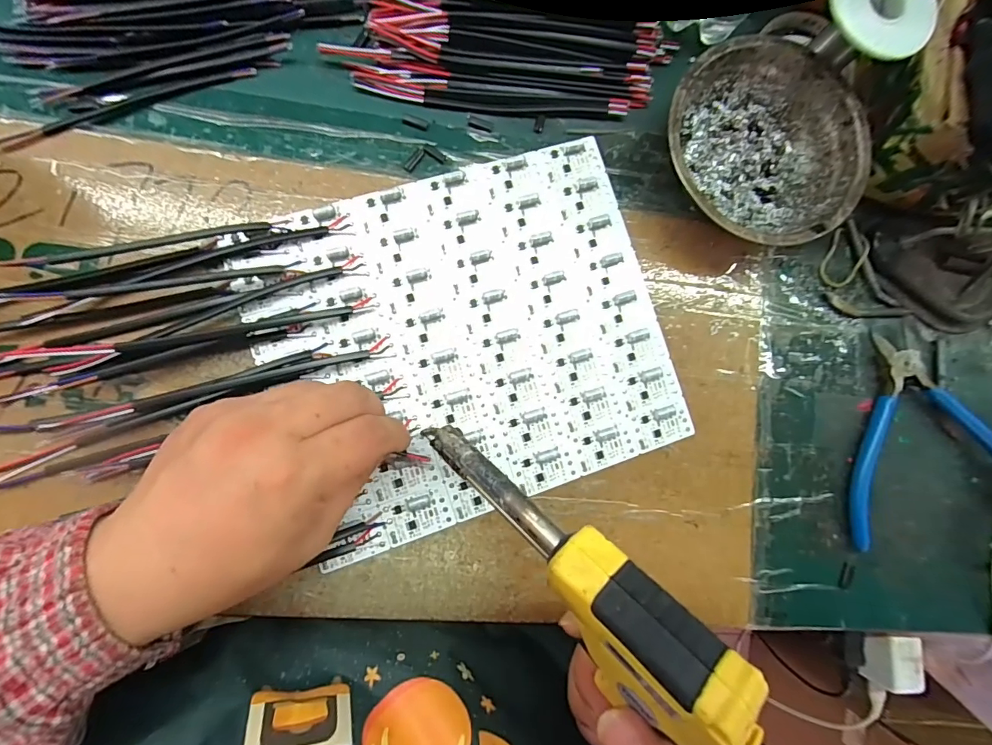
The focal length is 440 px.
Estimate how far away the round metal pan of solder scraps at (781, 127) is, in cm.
28.3
